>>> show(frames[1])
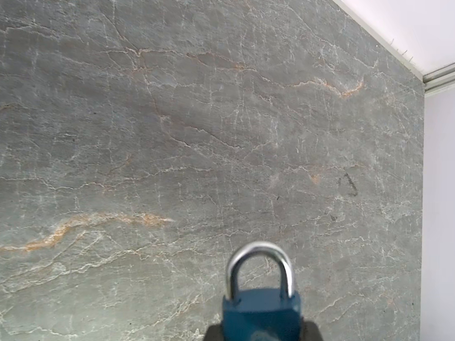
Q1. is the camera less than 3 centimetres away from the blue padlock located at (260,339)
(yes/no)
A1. No

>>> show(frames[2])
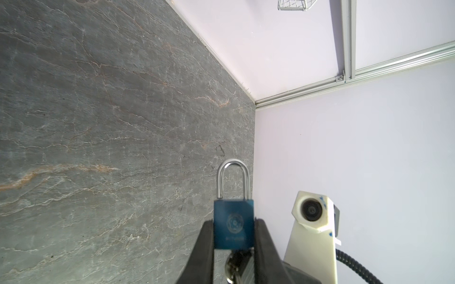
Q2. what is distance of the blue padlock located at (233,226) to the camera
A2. 8.5 centimetres

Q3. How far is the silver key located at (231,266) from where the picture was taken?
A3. 6.3 centimetres

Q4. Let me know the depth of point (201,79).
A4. 48.7 centimetres

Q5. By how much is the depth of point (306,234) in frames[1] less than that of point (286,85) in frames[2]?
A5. 33.2 centimetres

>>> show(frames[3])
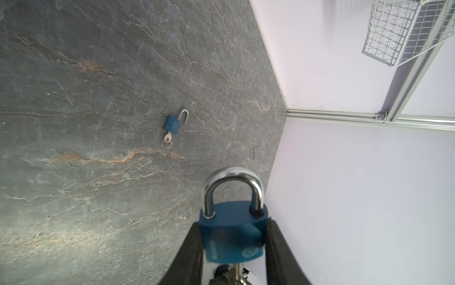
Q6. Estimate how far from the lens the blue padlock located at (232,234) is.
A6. 8.0 centimetres

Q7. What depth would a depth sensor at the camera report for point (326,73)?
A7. 57.8 centimetres

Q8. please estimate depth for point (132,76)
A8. 22.1 centimetres

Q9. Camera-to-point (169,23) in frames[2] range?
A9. 41.1 centimetres

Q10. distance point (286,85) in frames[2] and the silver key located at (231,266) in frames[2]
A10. 75.9 centimetres

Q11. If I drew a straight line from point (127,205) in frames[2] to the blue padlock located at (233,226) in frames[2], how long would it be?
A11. 27.9 centimetres

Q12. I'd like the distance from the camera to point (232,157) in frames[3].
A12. 45.6 centimetres

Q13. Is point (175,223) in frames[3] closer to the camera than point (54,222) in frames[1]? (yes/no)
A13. No

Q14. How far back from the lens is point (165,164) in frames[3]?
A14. 28.4 centimetres

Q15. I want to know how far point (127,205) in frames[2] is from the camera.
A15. 28.3 centimetres

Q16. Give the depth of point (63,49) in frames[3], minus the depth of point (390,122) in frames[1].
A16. -36.8 centimetres

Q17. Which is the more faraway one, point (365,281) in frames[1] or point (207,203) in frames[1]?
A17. Point (365,281) in frames[1]

